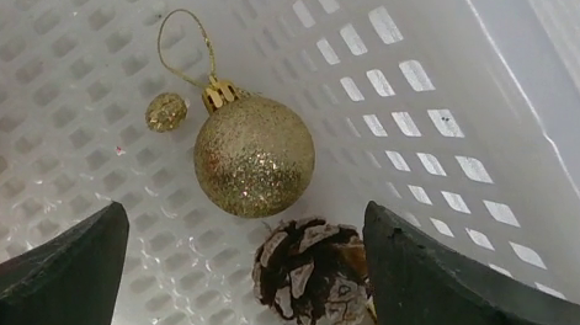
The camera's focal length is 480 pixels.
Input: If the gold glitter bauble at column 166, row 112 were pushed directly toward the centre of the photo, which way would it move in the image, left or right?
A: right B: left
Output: A
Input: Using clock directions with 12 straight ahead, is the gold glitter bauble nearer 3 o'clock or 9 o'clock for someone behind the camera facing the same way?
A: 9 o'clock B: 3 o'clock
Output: A
